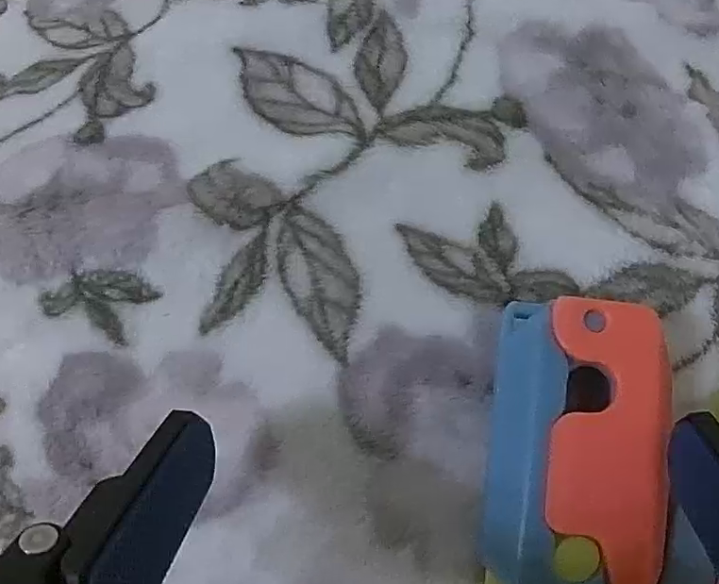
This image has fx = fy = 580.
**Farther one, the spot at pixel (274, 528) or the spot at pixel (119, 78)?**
spot at pixel (119, 78)

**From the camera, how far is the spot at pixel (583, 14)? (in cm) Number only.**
17.4

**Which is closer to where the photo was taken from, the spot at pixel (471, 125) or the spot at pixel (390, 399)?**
spot at pixel (390, 399)

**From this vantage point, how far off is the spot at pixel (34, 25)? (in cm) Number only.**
17.6

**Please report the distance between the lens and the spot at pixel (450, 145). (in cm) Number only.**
15.4

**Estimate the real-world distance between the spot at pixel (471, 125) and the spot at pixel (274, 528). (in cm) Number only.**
11.8

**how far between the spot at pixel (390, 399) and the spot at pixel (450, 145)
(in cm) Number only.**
7.1

